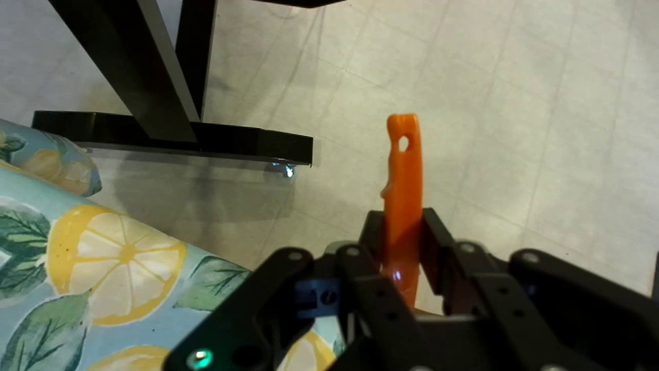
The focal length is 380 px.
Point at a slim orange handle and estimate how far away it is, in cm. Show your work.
Pixel: (404, 190)
Opposite edges: (384, 210), (422, 210)
Size in the image = 422 - 384 = 38 px
Actual size ≈ 1.6 cm
Distance = focal length · actual size / size in the image = 380 · 1.6 / 38 = 16.0 cm
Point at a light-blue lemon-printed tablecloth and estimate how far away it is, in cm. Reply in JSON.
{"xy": [123, 258], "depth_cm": 21.8}
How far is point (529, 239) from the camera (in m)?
1.12
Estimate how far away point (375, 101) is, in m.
1.16
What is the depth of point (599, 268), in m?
1.14
